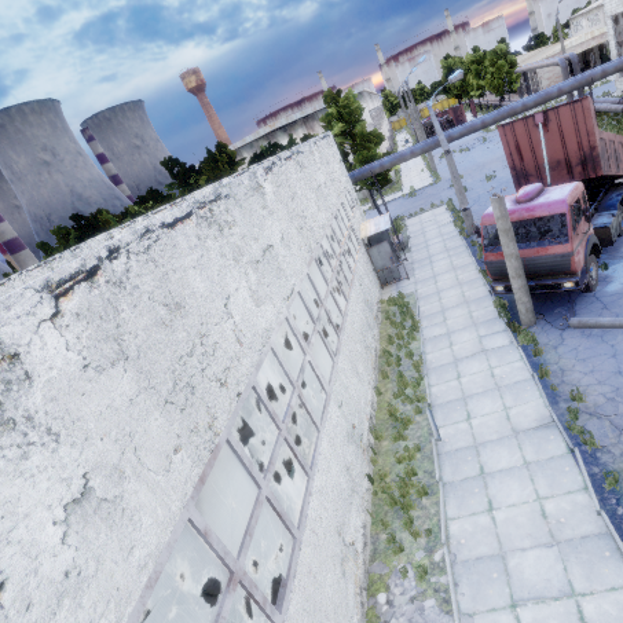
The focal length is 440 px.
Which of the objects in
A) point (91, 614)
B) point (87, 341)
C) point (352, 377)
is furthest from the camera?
point (352, 377)

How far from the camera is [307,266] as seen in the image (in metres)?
12.4

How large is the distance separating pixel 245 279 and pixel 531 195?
32.6 feet

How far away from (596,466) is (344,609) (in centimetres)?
584

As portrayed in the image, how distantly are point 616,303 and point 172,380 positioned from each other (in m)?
13.6

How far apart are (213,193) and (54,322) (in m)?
4.70

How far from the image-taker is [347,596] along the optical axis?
25.9 feet

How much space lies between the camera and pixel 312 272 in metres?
27.8

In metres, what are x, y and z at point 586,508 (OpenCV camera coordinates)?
(5.39, 3.85, 7.97)

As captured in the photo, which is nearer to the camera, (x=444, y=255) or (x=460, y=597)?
(x=460, y=597)

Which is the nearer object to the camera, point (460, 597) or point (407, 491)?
point (460, 597)

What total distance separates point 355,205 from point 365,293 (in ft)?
24.4

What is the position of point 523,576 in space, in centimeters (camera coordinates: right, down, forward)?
(383, 479, 746)

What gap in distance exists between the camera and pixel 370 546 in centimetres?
961

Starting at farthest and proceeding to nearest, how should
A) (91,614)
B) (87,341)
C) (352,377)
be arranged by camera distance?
(352,377) > (87,341) > (91,614)

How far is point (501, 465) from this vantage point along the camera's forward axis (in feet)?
32.1

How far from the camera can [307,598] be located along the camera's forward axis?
6.70 metres

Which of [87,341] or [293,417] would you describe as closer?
[87,341]

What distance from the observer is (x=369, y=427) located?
1260 cm

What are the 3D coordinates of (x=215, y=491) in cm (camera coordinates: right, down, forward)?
(-289, 556, 1392)

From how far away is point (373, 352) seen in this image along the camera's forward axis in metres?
16.2

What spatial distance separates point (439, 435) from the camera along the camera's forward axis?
11456mm

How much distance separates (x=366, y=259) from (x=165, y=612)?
51.6 feet
